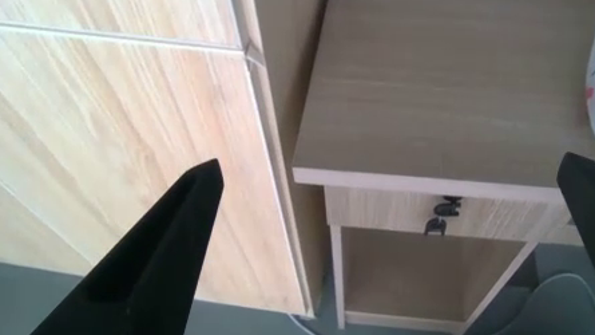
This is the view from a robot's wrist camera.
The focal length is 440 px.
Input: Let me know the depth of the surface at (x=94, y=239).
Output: 34.1 inches
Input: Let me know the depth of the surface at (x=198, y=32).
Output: 15.9 inches
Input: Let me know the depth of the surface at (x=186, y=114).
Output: 19.7 inches
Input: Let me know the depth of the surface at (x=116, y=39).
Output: 17.1 inches
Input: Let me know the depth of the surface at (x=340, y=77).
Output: 21.3 inches
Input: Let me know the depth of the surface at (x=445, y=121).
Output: 19.2 inches
